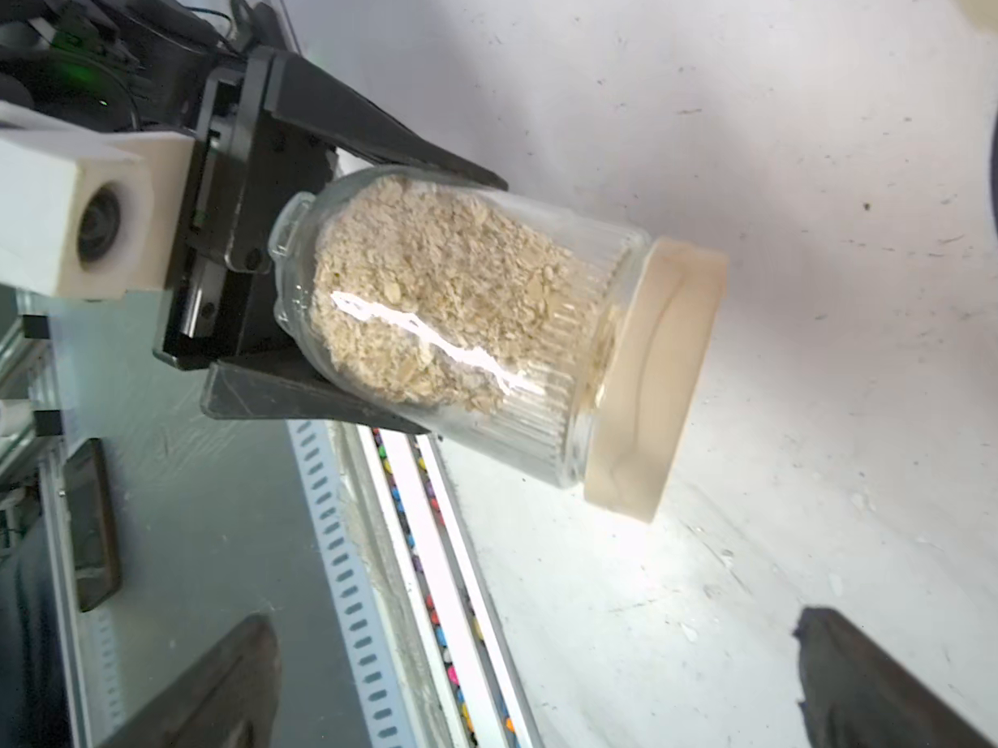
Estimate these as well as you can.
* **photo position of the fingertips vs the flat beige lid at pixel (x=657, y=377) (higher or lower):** Lower
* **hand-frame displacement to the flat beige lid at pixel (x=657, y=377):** Right 1 inch / up 1 inch / forward 2 inches
